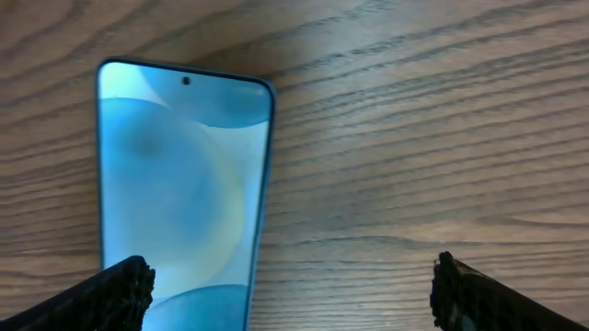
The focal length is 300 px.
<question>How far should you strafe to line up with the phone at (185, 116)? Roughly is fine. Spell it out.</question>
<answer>Five centimetres left.</answer>
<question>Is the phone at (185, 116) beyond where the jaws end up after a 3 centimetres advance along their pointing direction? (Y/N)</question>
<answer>Y.</answer>
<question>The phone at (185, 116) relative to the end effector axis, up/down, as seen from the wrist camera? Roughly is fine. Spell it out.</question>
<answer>Four centimetres up.</answer>
